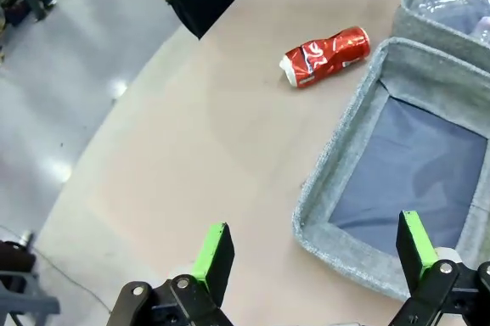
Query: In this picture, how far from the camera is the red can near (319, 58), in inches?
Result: 16.5
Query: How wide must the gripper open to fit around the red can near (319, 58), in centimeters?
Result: 5.2
